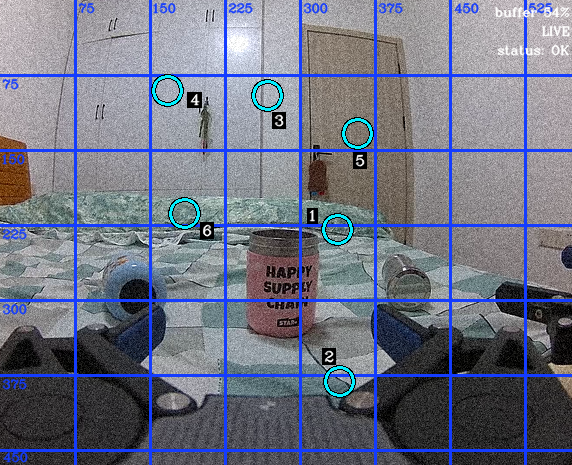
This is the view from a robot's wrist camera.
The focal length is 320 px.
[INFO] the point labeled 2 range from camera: 23.9 centimeters
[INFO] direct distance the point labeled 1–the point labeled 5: 150.7 centimeters
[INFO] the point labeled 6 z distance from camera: 118.1 centimeters
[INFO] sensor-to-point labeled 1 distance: 119.4 centimeters
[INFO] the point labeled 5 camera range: 243.5 centimeters
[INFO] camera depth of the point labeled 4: 222.6 centimeters
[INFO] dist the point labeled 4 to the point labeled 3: 79.6 centimeters
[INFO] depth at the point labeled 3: 232.7 centimeters
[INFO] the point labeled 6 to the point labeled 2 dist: 105.2 centimeters
